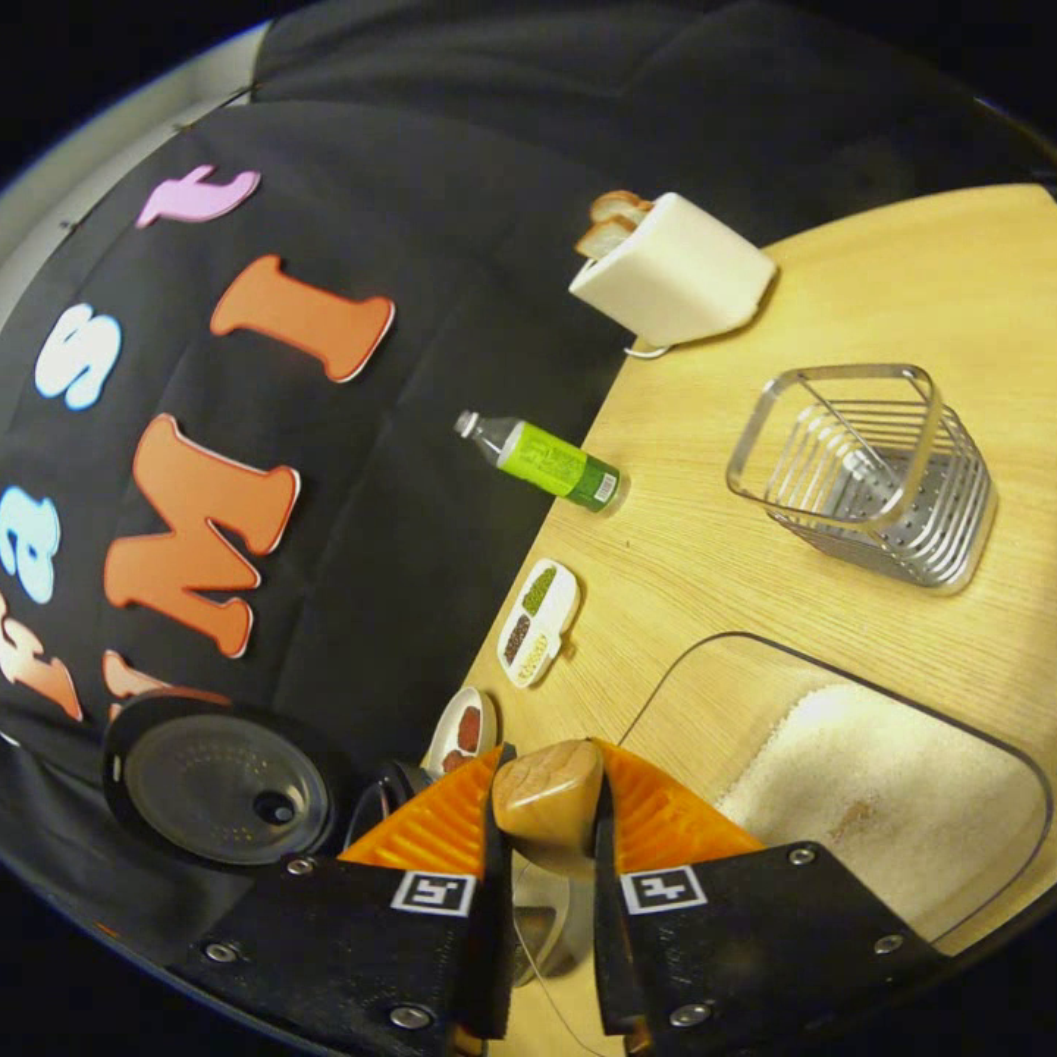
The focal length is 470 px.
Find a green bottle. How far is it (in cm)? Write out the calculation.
Position in the image: (548, 461)
Endpoints: (458, 418), (617, 498)
Size in pixels = √((617 − 458)² + (498 − 418)²) = 178 px
Actual size ≈ 20.0 cm
Depth = focal length × actual size ÷ size in pixels = 470 × 20.0 ÷ 178 = 52.8 cm
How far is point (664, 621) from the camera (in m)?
0.378
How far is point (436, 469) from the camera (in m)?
0.718
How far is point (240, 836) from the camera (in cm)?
28.2
